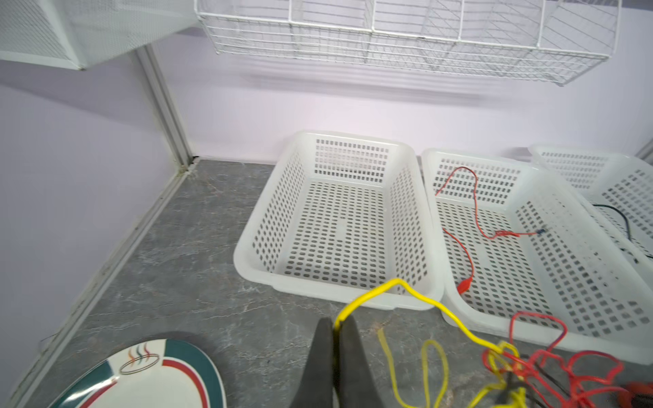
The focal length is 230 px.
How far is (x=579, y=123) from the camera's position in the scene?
54.9 centimetres

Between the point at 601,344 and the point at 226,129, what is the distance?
712mm

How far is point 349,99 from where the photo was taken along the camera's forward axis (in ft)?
1.729

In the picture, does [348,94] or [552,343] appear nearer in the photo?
[552,343]

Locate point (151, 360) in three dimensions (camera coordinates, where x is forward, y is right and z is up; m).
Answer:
(0.284, -0.223, -0.185)

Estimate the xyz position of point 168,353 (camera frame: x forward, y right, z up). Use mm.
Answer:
(288, -204, -179)

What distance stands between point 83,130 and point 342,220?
462mm

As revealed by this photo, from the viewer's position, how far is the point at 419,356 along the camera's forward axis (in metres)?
0.319

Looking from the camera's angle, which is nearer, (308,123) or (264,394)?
(264,394)

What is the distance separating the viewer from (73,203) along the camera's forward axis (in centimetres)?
36.7

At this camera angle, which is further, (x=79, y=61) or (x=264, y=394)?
(x=264, y=394)

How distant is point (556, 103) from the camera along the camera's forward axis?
522 mm

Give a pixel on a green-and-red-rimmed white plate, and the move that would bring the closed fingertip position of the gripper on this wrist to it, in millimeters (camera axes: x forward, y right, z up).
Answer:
(148,378), offset (183, -220, -150)

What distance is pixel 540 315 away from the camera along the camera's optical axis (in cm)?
35.8

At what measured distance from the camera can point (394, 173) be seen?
0.518 meters

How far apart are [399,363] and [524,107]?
1.915 ft

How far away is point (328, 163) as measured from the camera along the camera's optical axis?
1.762 ft

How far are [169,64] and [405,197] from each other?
55.1 centimetres
